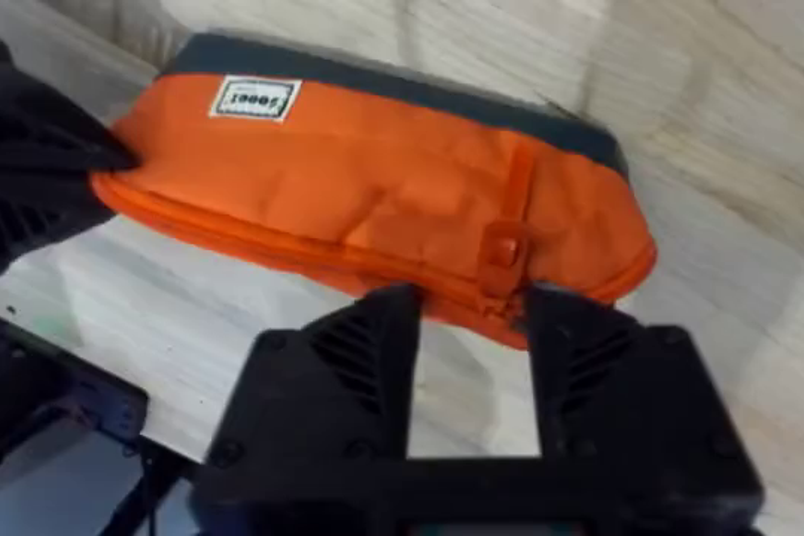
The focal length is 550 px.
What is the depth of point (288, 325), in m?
0.365
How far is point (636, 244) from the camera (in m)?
0.219
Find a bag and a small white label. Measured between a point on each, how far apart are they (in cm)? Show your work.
Bag: pixel (364, 177), depth ≈ 20.4 cm
Small white label: pixel (250, 97), depth ≈ 22.4 cm
Difference in the image plane ≈ 6.2 cm
Depth difference = 22.4 − 20.4 = 2.0 cm
Total distance = √(difference in the image plane² + depth difference²) = √(6.2² + 2.0²) = 6.5 cm
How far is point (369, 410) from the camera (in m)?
0.126
